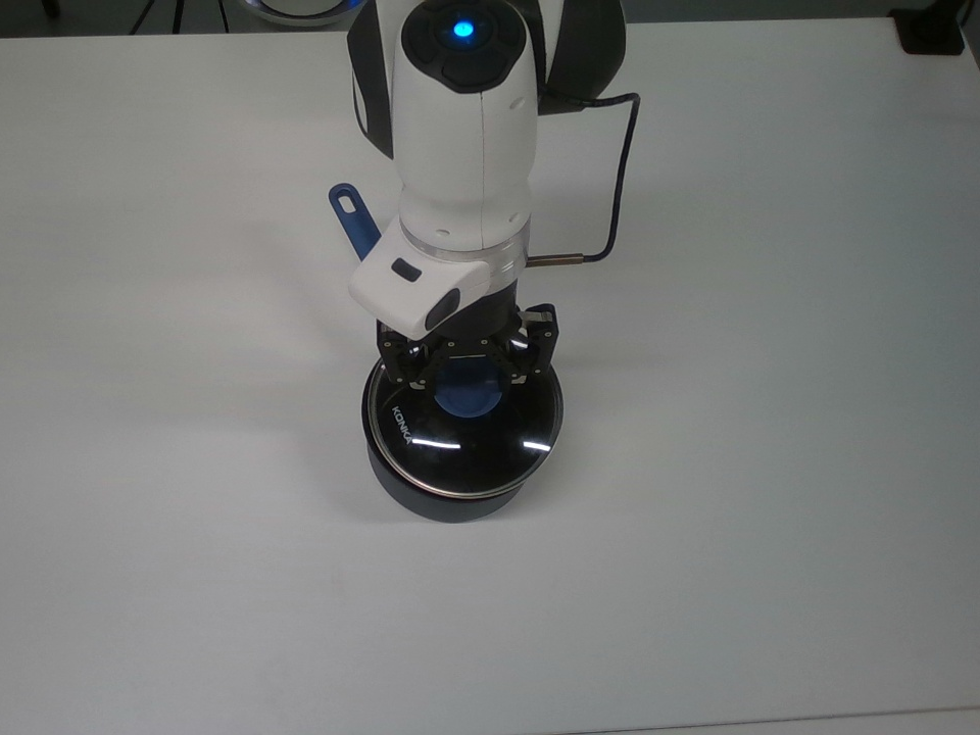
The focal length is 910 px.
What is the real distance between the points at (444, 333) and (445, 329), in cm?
0.5
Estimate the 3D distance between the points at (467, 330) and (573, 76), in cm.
18.3
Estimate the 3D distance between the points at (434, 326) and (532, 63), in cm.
17.3
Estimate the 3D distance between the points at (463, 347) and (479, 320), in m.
0.068
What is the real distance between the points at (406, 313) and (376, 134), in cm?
11.7
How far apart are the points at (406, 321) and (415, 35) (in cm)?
17.1
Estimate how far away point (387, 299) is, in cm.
58.2
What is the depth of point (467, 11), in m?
0.499
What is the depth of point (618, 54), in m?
0.590
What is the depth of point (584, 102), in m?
0.613
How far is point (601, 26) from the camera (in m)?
0.566
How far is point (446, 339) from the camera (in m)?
0.657
